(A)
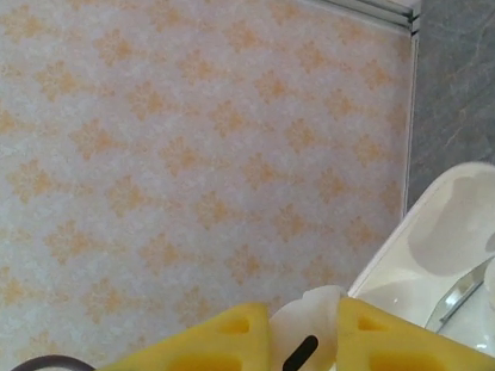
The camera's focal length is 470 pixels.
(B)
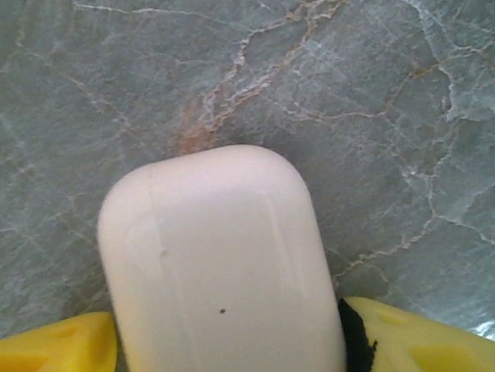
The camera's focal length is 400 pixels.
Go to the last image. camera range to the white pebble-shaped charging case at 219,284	76 millimeters.
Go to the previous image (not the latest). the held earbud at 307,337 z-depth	93 millimeters.
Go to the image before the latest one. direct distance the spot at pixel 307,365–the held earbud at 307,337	5 millimeters.
